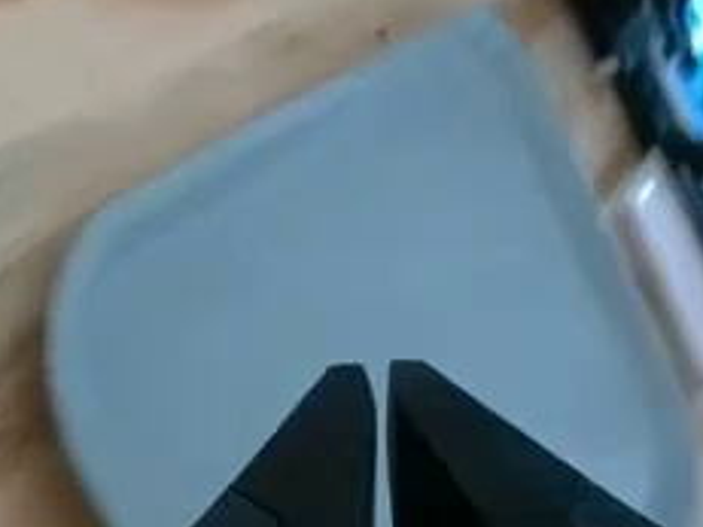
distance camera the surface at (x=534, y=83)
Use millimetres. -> 643 mm.
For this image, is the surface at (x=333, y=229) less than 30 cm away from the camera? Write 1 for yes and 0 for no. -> 0
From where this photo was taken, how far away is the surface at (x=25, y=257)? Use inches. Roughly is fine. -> 12 in.
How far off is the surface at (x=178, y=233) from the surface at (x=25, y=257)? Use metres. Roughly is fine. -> 0.07 m.
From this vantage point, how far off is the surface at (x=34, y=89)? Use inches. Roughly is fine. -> 13 in.
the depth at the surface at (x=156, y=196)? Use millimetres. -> 340 mm.
